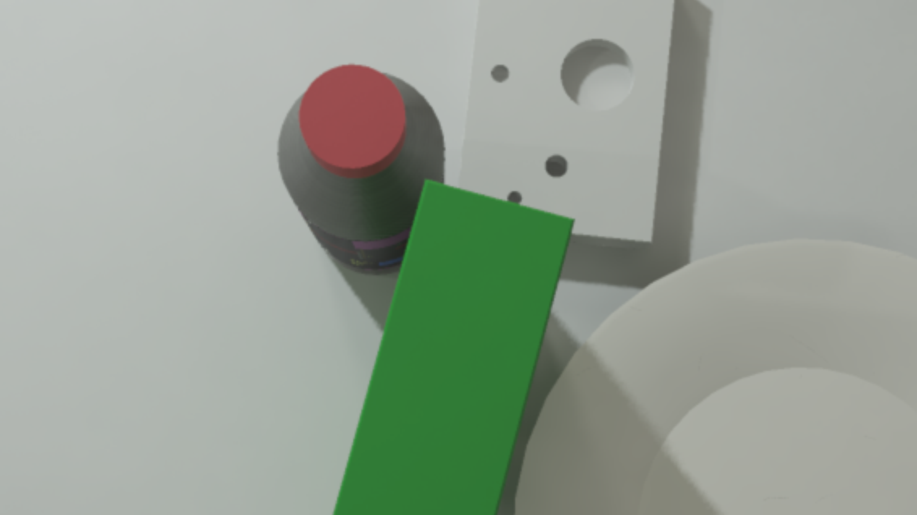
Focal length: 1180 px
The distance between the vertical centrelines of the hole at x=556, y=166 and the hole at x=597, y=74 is 0.04 m.
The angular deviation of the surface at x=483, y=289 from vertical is 90 deg.
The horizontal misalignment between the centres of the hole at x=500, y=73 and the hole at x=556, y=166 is 0.04 m.
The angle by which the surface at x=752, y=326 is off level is 16 deg.
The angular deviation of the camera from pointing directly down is 9 deg.
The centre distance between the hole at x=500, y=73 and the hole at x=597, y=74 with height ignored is 0.04 m.
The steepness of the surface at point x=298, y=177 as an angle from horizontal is 63 deg.
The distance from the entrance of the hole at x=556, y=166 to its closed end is 0.01 m.
